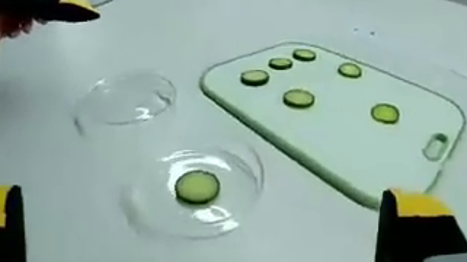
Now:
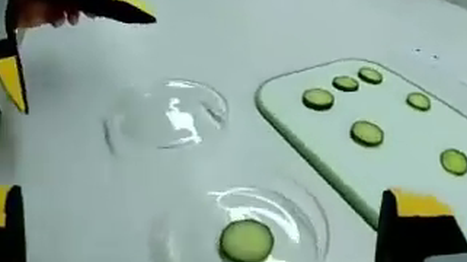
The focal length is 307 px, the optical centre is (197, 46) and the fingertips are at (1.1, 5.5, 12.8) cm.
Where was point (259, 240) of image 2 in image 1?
[207, 185]
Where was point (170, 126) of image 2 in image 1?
[126, 110]
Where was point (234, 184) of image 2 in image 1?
[183, 147]
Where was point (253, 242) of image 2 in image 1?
[203, 187]
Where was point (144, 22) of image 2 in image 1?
[90, 19]
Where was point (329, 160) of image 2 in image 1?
[264, 122]
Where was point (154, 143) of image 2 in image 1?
[113, 121]
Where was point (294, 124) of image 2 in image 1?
[233, 98]
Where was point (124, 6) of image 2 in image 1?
[70, 7]
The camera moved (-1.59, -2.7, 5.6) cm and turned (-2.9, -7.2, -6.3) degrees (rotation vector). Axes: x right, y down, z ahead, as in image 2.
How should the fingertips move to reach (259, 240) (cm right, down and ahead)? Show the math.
Match in image 1: (207, 185)
Lens distortion: too large to triangulate
Estimated depth ≈ 15.7 cm
Right of the camera ≈ 3.8 cm
Down from the camera ≈ 11.9 cm
From the fingertips = (right, down, depth) − fingertips = (3.8, 11.9, 15.7) − (1.1, 5.5, 12.8) = (2.7, 6.4, 2.9) cm
Would the fingertips close on that exact spot? no
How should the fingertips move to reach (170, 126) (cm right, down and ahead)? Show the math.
Match in image 1: (126, 110)
Lens distortion: small
With the camera's turn undone = (126, 110) rotated by (2.9, 7.2, 6.3) degrees = (161, 87)
Disparity in y = 87 − 126 = -39 px
Pixels from centre = 87 − 46 = 41 px
Depth = (focal length × move down − pixels from centre × move ahead) ÷ disparity = (307 × (-2.7) − 41 × 5.6) ÷ (-39) = (-828.9 − 229.6) ÷ (-39) = -1058.5 ÷ (-39) = 27.1 cm
Right of the camera ≈ -2.5 cm
Down from the camera ≈ 7.3 cm
From the fingertips = (right, down, depth) − fingertips = (-2.5, 7.3, 27.1) − (1.1, 5.5, 12.8) = (-3.6, 1.8, 14.3) cm
Would the fingertips close on that exact spot? no
